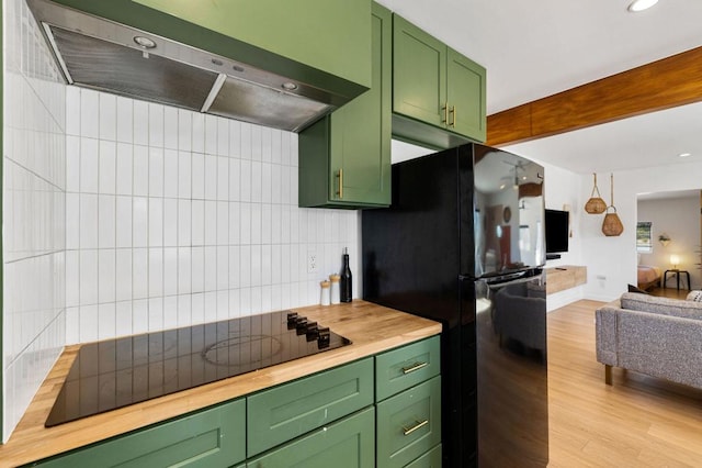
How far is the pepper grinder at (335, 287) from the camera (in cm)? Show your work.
Edge pixels: (334, 273), (335, 304)
Real size: about 18.1 cm
Size in the image = sqrt((335 - 334)^2 + (304 - 273)^2) = 31 px
Focal length: about 310 px
Depth = focal length * real size / size in the image = 310 * 18.1 / 31 = 181.0 cm
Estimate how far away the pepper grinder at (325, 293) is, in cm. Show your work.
Edge pixels: (325, 279), (325, 305)
Real size: about 14.8 cm
Size in the image = 305 - 279 = 26 px
Depth = focal length * real size / size in the image = 310 * 14.8 / 26 = 176.5 cm
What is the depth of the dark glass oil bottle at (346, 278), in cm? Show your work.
Edge pixels: (346, 247), (346, 303)
Real size: about 33.1 cm
Size in the image = 303 - 247 = 56 px
Depth = focal length * real size / size in the image = 310 * 33.1 / 56 = 183.2 cm
